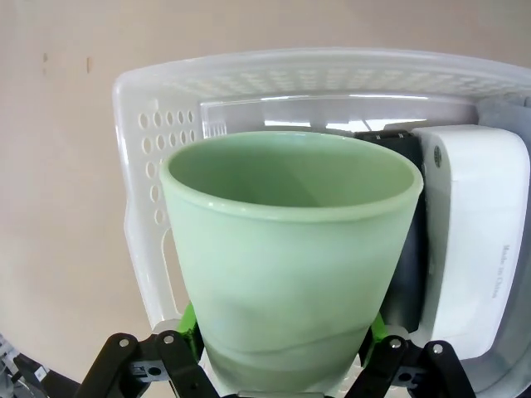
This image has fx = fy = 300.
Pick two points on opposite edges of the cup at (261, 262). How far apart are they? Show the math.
Actual span: about 5.9 cm
Edges: (180, 262), (396, 262)
Apparent span = 396 - 180 = 216 px
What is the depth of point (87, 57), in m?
0.197
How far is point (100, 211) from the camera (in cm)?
24.4
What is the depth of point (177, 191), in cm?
6.8
